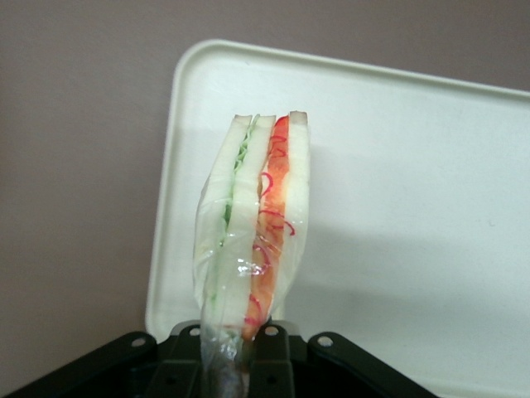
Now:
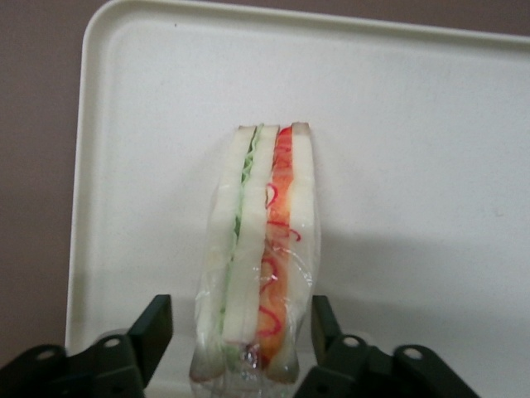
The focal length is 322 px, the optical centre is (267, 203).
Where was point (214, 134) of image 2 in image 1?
hidden
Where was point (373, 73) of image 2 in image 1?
[401, 110]
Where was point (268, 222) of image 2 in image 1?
moved
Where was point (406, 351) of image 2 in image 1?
on the gripper
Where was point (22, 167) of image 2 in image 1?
[115, 171]
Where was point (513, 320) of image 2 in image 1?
[497, 307]
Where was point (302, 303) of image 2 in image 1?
moved
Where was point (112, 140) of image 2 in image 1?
[191, 153]
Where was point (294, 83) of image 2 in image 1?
[339, 115]
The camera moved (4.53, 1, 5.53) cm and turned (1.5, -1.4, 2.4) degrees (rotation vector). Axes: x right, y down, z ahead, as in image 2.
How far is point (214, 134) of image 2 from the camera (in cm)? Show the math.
Match in image 1: hidden, so can't triangulate
Estimated depth ~ 21.1 cm
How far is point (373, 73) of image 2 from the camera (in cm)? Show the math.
Match in image 1: (401, 110)
Lens distortion: small
With the camera's turn undone = (401, 110) rotated by (-1.5, 1.4, -2.4) degrees = (405, 112)
Shift in y = 112 - 73 = 39 px
Pixels from centre = 112 - 203 = -91 px
Depth = (focal length * move down - pixels from centre * move ahead) / shift = (322 * 1 - (-91) * 5.53) / 39 = (322 - (-503.23)) / 39 = 825.23 / 39 = 21.2 cm
